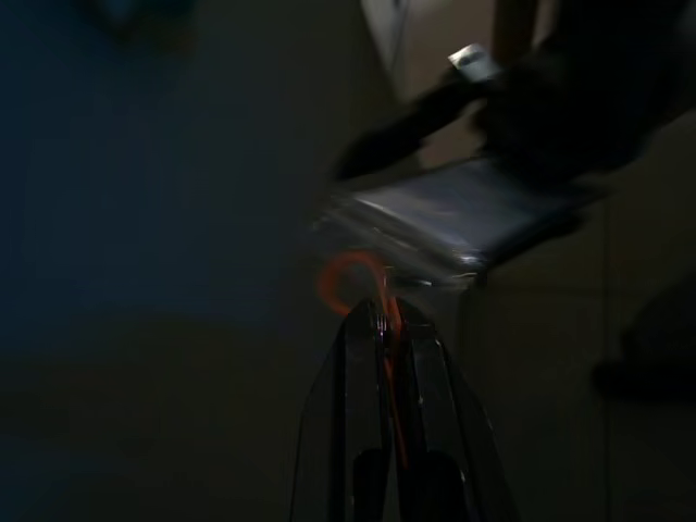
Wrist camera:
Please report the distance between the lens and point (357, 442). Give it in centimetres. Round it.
7 cm
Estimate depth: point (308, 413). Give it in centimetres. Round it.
7 cm
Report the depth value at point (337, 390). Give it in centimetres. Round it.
8 cm
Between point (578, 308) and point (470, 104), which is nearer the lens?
point (470, 104)
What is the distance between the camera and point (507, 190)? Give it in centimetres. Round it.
18 cm
